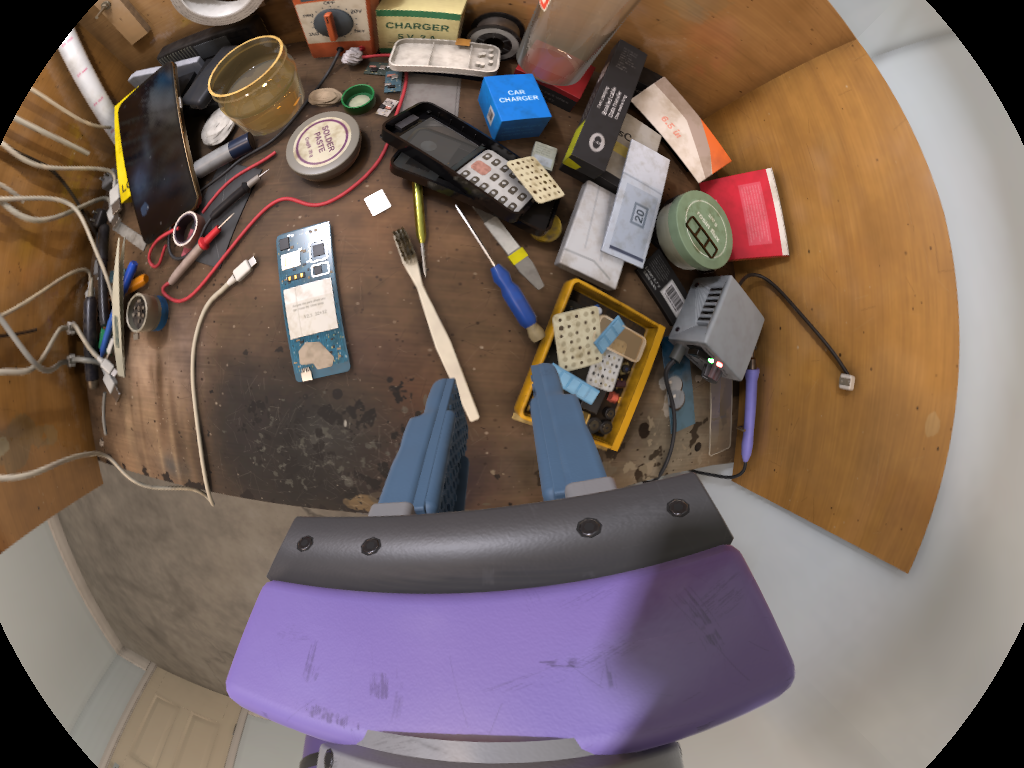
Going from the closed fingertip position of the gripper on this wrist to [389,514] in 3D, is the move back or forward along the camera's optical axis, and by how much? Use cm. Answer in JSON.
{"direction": "back", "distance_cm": 7.6}

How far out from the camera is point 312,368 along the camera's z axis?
216mm

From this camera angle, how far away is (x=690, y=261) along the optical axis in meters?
0.225

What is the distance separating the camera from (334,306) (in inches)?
8.33

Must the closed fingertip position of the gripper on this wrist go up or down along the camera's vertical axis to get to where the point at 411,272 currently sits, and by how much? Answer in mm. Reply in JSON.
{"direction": "up", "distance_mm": 84}

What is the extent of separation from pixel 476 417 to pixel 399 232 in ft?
0.475

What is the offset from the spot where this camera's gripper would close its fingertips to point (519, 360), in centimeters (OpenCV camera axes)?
(1.2, -2.4, 10.1)

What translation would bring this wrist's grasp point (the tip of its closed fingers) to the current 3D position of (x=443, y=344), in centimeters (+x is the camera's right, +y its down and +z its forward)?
(-4.2, -3.4, 8.1)

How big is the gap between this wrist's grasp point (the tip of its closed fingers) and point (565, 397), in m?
0.044

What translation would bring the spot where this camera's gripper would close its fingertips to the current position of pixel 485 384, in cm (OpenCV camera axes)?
(-1.3, -0.6, 9.8)

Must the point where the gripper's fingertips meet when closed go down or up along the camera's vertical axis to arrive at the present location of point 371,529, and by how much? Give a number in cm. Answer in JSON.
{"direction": "down", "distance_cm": 2.4}

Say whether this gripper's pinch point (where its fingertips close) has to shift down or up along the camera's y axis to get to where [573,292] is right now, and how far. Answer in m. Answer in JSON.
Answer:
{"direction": "up", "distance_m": 0.077}

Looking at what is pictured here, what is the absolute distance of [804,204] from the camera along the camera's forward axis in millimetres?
188

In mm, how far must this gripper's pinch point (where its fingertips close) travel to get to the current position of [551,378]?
32

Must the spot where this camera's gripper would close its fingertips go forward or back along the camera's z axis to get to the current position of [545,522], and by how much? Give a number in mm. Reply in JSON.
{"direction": "back", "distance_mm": 93}

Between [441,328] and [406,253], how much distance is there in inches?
2.29

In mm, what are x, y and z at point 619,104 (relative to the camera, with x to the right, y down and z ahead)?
(83, -216, 191)

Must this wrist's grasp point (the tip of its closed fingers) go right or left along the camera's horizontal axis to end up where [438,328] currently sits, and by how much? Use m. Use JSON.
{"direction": "left", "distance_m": 0.045}

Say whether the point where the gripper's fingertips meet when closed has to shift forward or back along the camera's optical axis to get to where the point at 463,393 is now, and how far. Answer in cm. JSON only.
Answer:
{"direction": "forward", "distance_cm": 9.0}
